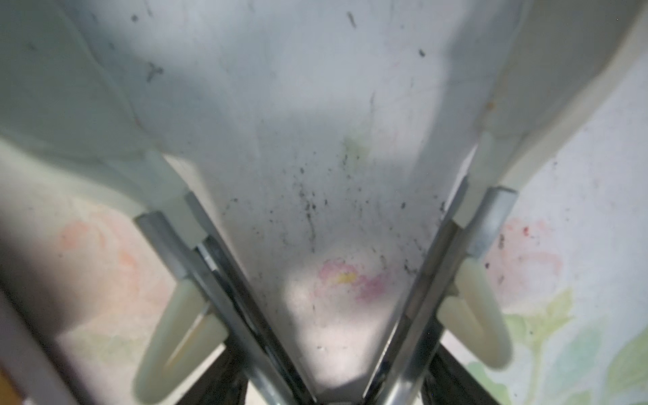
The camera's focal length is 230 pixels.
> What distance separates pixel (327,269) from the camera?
I'd say 8.8 centimeters.
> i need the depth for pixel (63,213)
7.8 centimeters or so.
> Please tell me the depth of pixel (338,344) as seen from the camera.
Looks like 9.8 centimeters.
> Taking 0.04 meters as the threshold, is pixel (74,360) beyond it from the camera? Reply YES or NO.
YES
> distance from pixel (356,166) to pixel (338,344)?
I'd say 7.1 centimeters.
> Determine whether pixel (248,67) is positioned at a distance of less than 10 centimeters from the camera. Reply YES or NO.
YES
